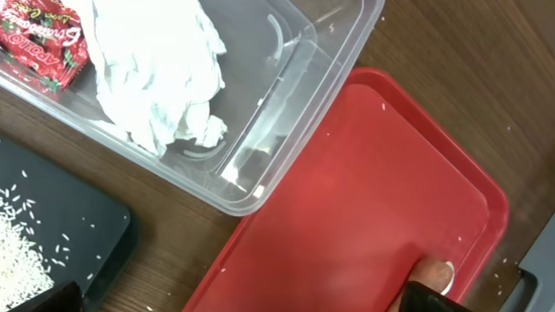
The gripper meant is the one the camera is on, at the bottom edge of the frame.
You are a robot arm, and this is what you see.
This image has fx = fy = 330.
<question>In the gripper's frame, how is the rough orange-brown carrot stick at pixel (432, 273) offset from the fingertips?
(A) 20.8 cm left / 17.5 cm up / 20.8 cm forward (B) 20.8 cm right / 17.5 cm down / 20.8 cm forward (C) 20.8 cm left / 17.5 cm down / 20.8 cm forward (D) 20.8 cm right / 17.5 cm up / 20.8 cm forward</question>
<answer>(B)</answer>
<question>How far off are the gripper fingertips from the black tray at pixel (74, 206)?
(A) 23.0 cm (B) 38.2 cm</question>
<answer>(A)</answer>
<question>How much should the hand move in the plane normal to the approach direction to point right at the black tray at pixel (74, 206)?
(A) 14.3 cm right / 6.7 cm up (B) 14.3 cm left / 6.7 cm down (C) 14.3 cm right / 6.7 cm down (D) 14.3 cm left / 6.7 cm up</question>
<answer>(B)</answer>
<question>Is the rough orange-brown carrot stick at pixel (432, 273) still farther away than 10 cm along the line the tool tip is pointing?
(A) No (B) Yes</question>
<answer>(B)</answer>
